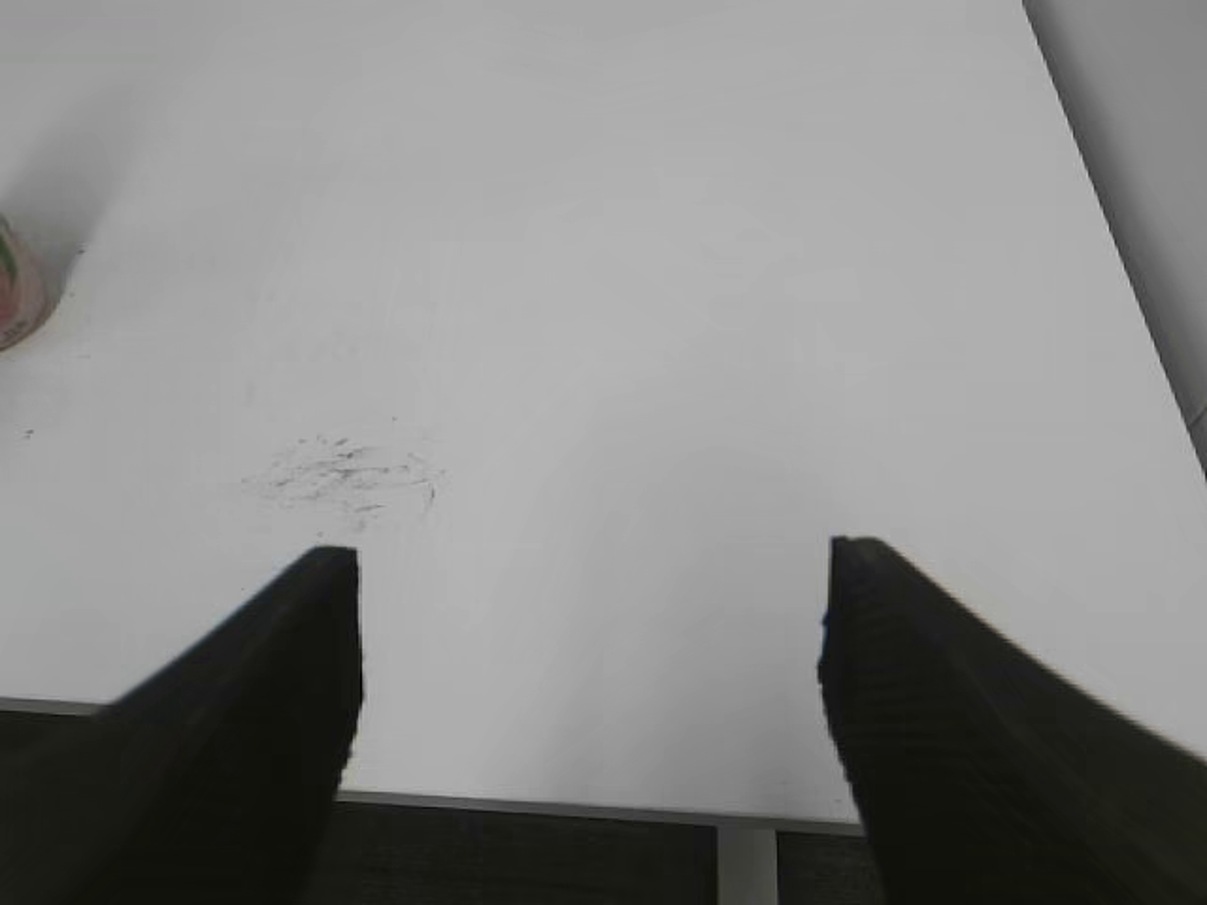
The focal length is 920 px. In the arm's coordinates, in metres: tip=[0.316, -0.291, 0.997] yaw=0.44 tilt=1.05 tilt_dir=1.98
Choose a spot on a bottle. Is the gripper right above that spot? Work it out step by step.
Bottle: pixel (27, 306)
Going straight down, the gripper lands at: (555, 898)
Gap right in the picture ~ -0.244 m
Gap up in the picture ~ 0.249 m
Picture right, in the arm's axes = (cos(yaw), sin(yaw)) = (cos(0.44), sin(0.44)) = (0.905, 0.426)
Picture up, in the arm's axes = (-sin(yaw), cos(yaw)) = (-0.426, 0.905)
Move = gap right * picture right + gap up * picture up = -0.244 * (0.905, 0.426) + 0.249 * (-0.426, 0.905) = (-0.327, 0.121) m
New position = tip + move = (0.316, -0.291) + (-0.327, 0.121) = (-0.011, -0.170) m
Length of the move = sqrt((-0.327)**2 + 0.121**2) = 0.349 m
Lined up (within 0.02 m)? 0.349 >= 0.02, so no
